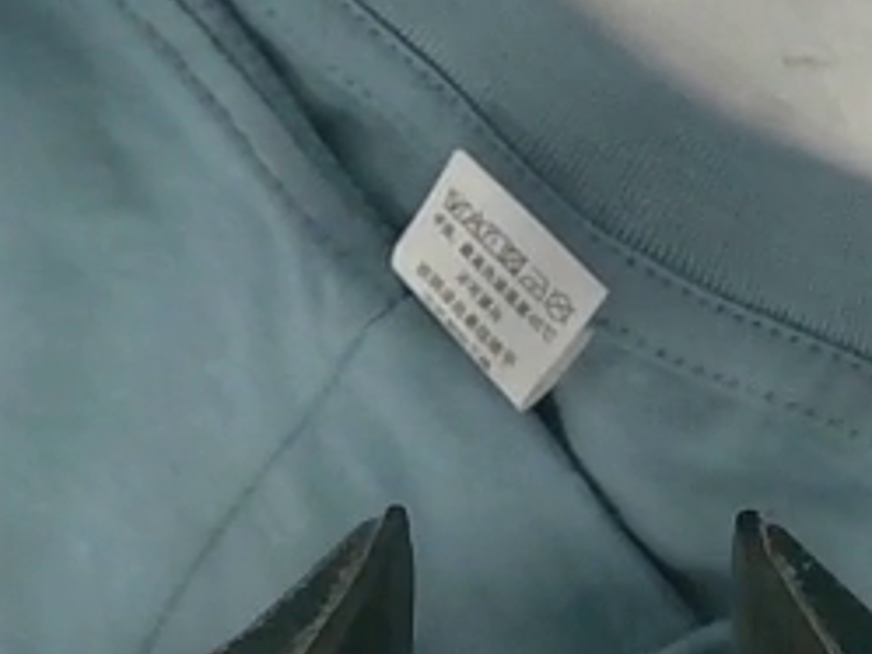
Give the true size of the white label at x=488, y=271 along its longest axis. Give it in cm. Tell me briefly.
I'd say 2.6 centimeters.
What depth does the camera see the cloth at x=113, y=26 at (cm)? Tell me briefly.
Close to 16.9 centimeters.
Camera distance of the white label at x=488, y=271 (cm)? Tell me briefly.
Maybe 15.9 centimeters.
